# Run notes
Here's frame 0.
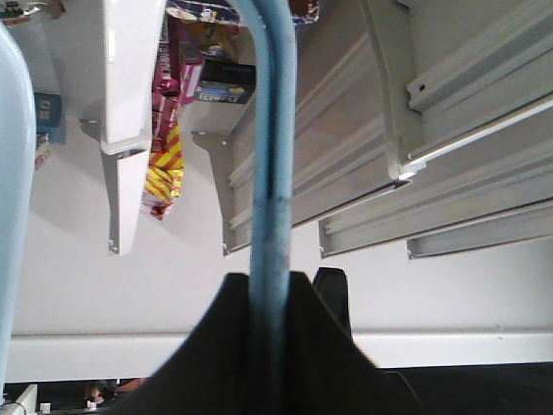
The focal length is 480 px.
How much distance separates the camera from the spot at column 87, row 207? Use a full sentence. The spot at column 87, row 207 has a depth from the camera of 130.1 cm.
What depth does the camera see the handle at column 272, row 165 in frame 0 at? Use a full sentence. Looking through the camera, the handle at column 272, row 165 in frame 0 is about 9.9 cm away.
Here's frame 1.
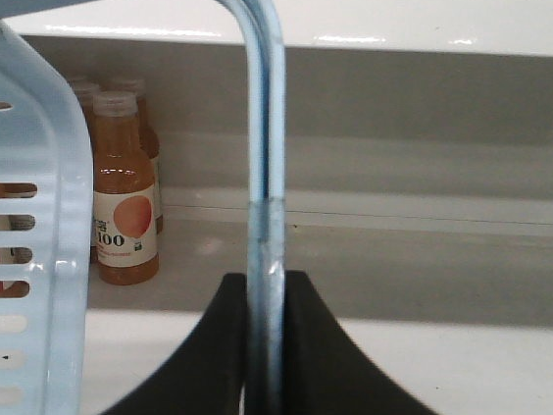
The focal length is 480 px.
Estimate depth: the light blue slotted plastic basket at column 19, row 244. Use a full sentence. In camera coordinates, the light blue slotted plastic basket at column 19, row 244 has a depth of 21.5 cm.
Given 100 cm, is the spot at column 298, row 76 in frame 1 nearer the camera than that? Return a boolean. true
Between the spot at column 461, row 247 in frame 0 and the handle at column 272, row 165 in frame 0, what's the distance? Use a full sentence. Measured point to point, the spot at column 461, row 247 in frame 0 and the handle at column 272, row 165 in frame 0 are 134.1 cm apart.
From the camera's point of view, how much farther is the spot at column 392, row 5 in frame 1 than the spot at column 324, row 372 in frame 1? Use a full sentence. The range offset of the spot at column 392, row 5 in frame 1 beyond the spot at column 324, row 372 in frame 1 is 15.5 cm.
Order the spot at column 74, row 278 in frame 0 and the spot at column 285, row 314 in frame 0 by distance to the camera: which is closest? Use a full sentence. Of the spot at column 74, row 278 in frame 0 and the spot at column 285, row 314 in frame 0, the lower depth value goes to the spot at column 285, row 314 in frame 0.
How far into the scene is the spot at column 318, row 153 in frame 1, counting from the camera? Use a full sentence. Along the camera's viewing axis, the spot at column 318, row 153 in frame 1 is 58.2 cm out.
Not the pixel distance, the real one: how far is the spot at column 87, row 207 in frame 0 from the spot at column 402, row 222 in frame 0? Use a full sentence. The distance of the spot at column 87, row 207 in frame 0 from the spot at column 402, row 222 in frame 0 is about 82.4 cm.
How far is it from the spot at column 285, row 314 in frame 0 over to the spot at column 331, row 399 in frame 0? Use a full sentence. Measured in 3D, the distance from the spot at column 285, row 314 in frame 0 to the spot at column 331, row 399 in frame 0 is 3.1 cm.
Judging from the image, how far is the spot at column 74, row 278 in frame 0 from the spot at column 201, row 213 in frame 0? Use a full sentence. The Euclidean distance from the spot at column 74, row 278 in frame 0 to the spot at column 201, row 213 in frame 0 measures 38.1 cm.
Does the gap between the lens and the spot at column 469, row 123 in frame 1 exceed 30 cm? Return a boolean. true
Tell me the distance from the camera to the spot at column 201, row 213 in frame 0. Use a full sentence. The z-distance from the camera to the spot at column 201, row 213 in frame 0 is 141.0 cm.
